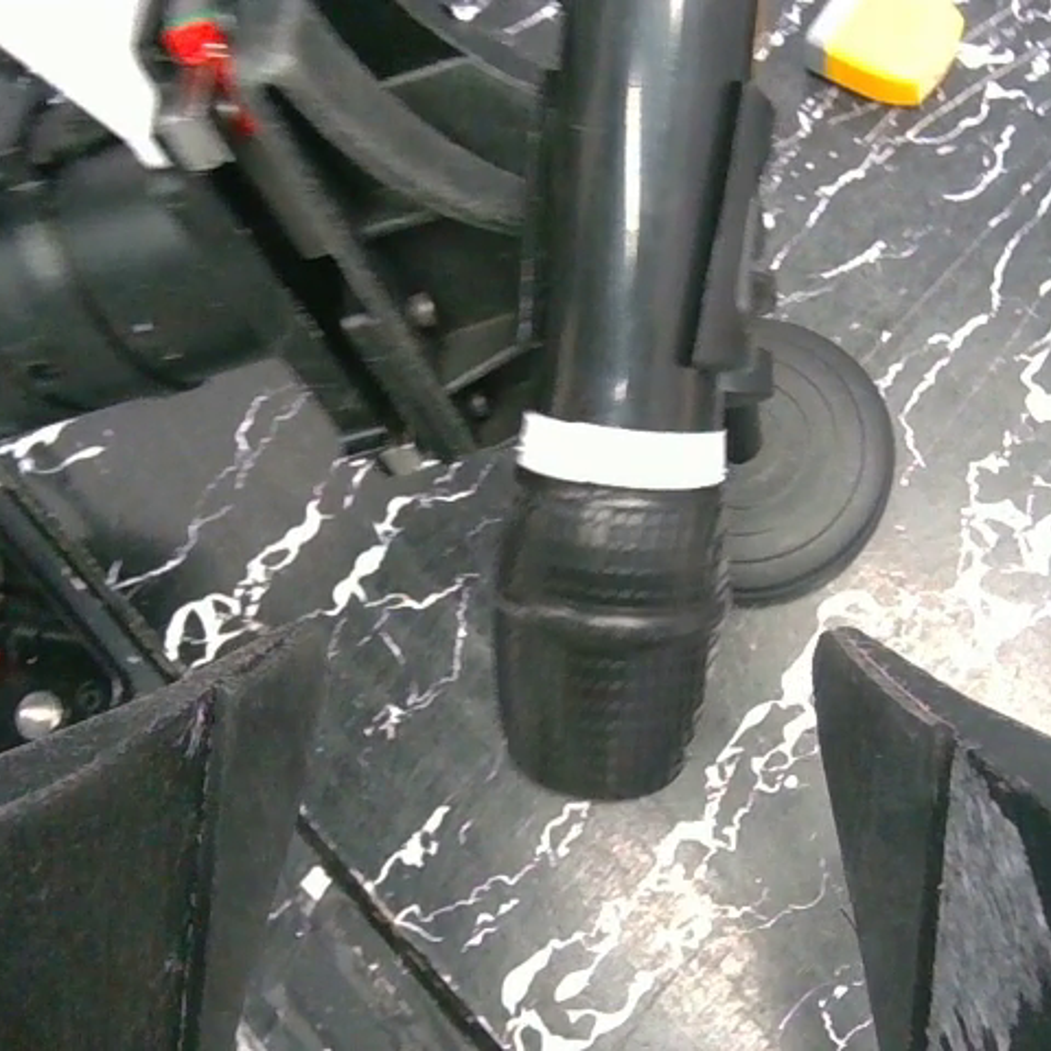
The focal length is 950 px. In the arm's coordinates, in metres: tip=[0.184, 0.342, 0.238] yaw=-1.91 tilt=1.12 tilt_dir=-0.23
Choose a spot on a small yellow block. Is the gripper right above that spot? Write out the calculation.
Small yellow block: at (881, 42)
Going straight down, the gripper lands at: (583, 655)
Error right in the picture ≈ 0.077 m
Error up in the picture ≈ 0.259 m
Picture right, in the arm's axes = (cos(yaw), sin(yaw)) = (cos(-1.91), sin(-1.91)) = (-0.333, -0.943)
Picture up, in the arm's axes = (-sin(yaw), cos(yaw)) = (0.943, -0.333)
Move = error right × picture right + error up × picture up = 0.077 × (-0.333, -0.943) + 0.259 × (0.943, -0.333) = (0.219, -0.159) m
New position = tip + move = (0.184, 0.342) + (0.219, -0.159) = (0.403, 0.183) m
Length of the move = √(0.219² + (-0.159)²) = 0.271 m
Lined up (within 0.02 m)? 0.271 ≥ 0.02, so no
